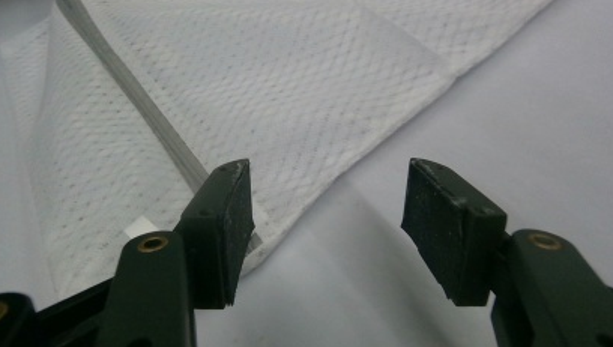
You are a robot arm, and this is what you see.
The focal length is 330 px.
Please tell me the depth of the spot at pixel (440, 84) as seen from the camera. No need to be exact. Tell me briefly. About 16 cm.
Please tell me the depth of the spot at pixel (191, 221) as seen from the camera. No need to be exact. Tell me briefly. About 7 cm.
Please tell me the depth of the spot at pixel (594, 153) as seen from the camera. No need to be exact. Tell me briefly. About 13 cm.
